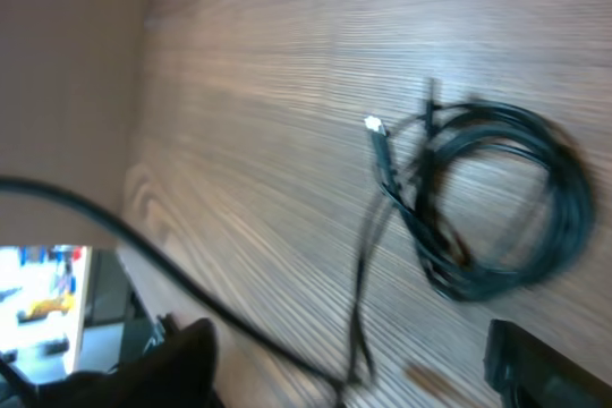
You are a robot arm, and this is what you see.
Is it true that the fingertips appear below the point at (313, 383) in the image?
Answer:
no
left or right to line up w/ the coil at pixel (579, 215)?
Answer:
right
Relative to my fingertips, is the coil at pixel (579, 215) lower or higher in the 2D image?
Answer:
higher
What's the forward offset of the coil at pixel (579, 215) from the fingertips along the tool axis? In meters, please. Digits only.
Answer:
0.084
